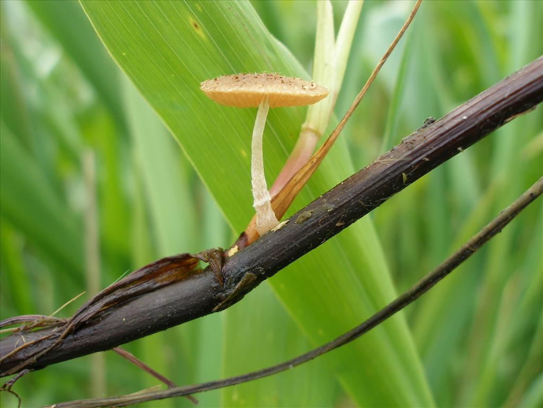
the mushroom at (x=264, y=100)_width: 1.3 centimetres.
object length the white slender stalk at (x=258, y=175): 1.5 centimetres.
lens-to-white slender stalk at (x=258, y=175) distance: 7.9 centimetres.
